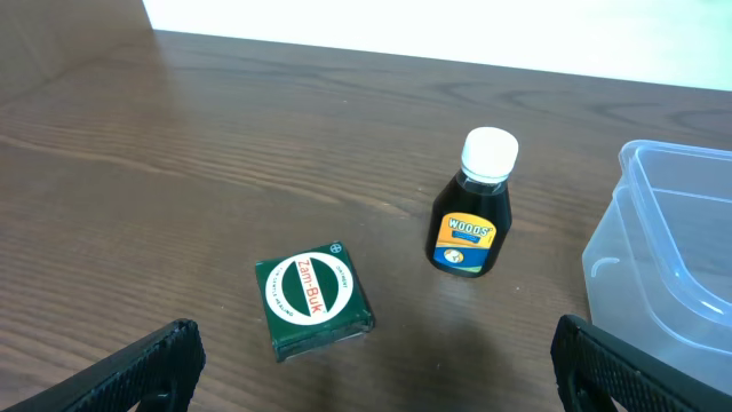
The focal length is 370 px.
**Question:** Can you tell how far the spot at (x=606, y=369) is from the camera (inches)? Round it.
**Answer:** It's roughly 3 in from the lens.

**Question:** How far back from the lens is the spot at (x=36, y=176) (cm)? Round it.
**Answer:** About 36 cm.

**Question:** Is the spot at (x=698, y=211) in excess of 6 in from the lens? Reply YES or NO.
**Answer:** YES

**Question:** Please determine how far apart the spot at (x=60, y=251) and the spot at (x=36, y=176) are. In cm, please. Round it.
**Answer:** About 12 cm.

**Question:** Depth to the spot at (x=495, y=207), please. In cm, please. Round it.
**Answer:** 24 cm.

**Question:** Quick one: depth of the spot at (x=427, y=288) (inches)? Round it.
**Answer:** Close to 11 in.

